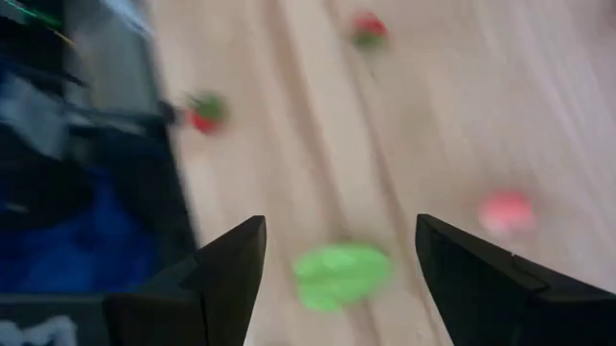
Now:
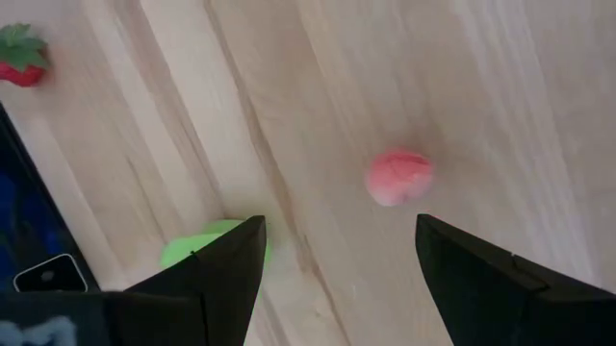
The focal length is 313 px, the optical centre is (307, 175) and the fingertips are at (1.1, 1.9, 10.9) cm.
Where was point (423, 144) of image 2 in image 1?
[526, 192]
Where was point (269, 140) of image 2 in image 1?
[393, 181]
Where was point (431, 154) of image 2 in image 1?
[532, 200]
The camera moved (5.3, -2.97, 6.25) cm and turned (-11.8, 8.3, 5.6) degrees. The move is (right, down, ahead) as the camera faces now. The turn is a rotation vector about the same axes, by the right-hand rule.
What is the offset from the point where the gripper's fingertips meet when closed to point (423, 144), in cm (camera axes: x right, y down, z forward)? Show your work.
Same point in image 1: (526, 192)
Lens distortion: small
Corrected for the turn = (526, 192) rotated by (11.8, -8.3, -5.6) degrees = (465, 110)
Shift in x = 465 - 423 = 42 px
Pixels from centre = 465 - 307 = 158 px
Depth = (focal length * move right - pixels from centre * move ahead) / shift = (313 * 5.3 - 158 * 6.25) / 42 = (1658.9 - 987.5) / 42 = 671.4 / 42 = 16.0 cm
Right of the camera = (x - centre x) * depth / focal length = (423 - 307) * 16.0 / 313 = 5.9 cm
Down from the camera = (y - centre y) * depth / focal length = (144 - 175) * 16.0 / 313 = -1.6 cm
From the fingertips = (right, down, depth) - fingertips = (5.9, -1.6, 16.0) - (1.1, 1.9, 10.9) = (4.8, -3.5, 5.1) cm
Between the fingers? no
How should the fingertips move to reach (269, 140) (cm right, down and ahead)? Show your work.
Same point in image 1: (393, 181)
Lens distortion: small
Corrected for the turn = (393, 181) rotated by (11.8, -8.3, -5.6) degrees = (344, 110)
Shift in x = 344 - 269 = 75 px
Pixels from centre = 344 - 307 = 37 px
Depth = (focal length * move right - pixels from centre * move ahead) / shift = (313 * 5.3 - 37 * 6.25) / 75 = (1658.9 - 231.25) / 75 = 1427.65 / 75 = 19.0 cm
Right of the camera = (x - centre x) * depth / focal length = (269 - 307) * 19.0 / 313 = -2.3 cm
Down from the camera = (y - centre y) * depth / focal length = (140 - 175) * 19.0 / 313 = -2.1 cm
From the fingertips = (right, down, depth) - fingertips = (-2.3, -2.1, 19.0) - (1.1, 1.9, 10.9) = (-3.4, -4.0, 8.1) cm
Between the fingers? no
